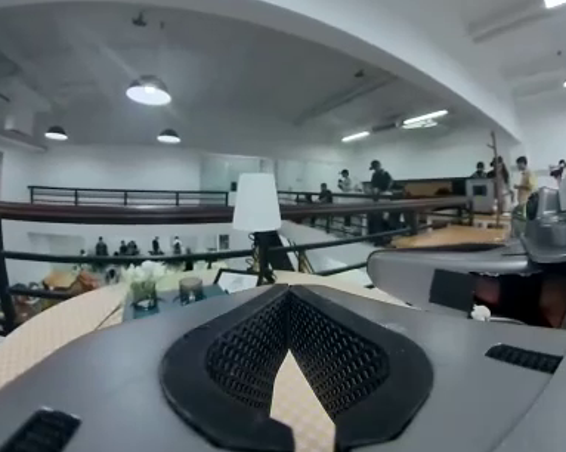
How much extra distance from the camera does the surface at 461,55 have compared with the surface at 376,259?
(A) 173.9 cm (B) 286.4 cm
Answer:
A
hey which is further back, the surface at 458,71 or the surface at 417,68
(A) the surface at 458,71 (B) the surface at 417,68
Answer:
A
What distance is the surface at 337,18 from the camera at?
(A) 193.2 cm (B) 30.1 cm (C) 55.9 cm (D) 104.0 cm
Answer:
D
